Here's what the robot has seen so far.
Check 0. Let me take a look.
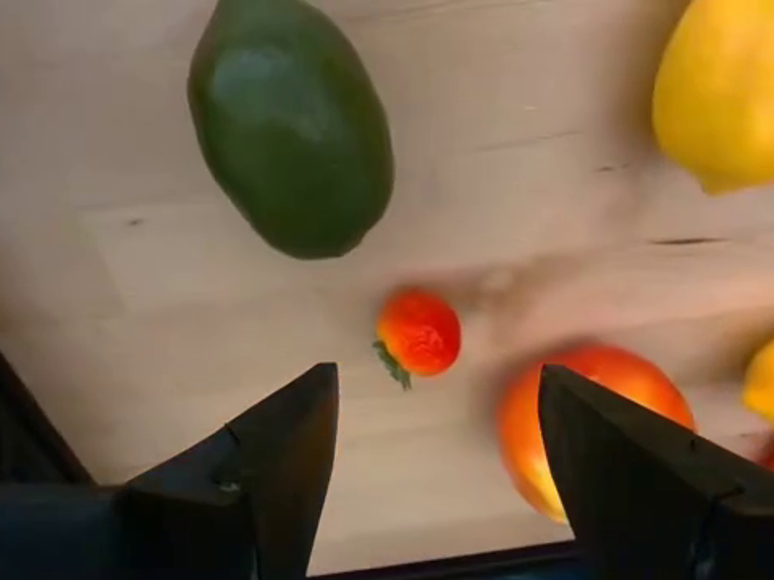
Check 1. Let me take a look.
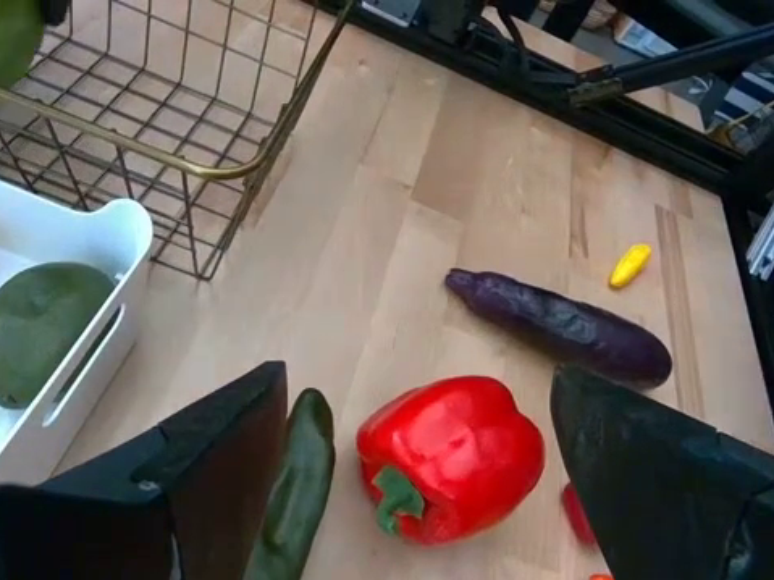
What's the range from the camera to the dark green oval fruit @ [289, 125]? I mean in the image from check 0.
126 millimeters
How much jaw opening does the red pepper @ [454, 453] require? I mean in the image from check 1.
88 millimeters
